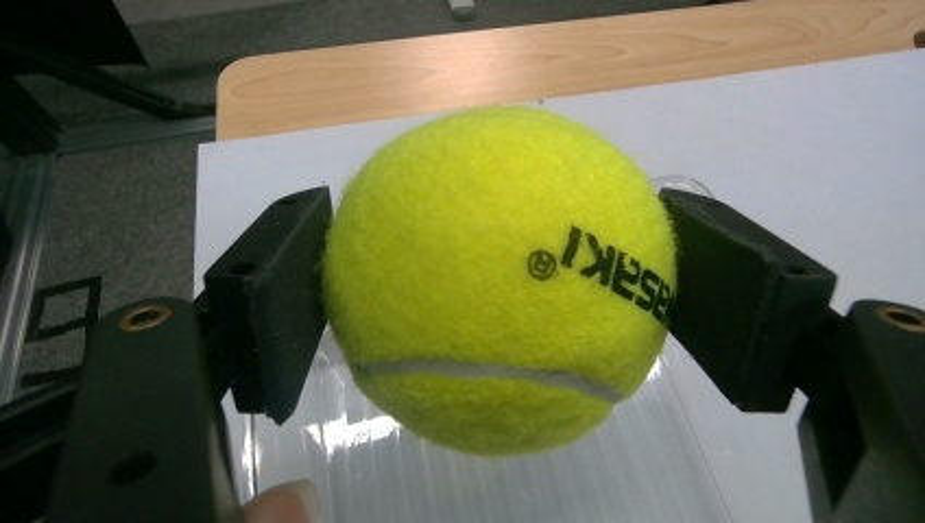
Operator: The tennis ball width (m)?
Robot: 0.068 meters.
